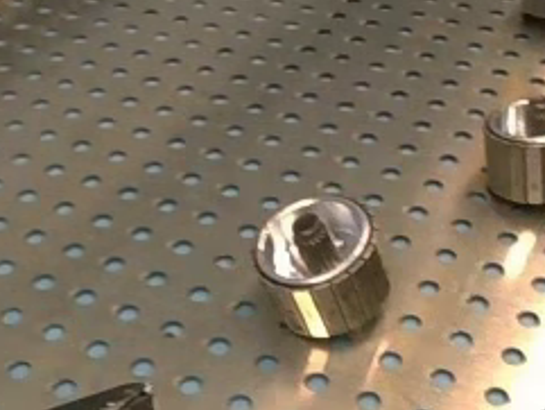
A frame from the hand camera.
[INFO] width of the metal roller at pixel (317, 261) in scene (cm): 3.1
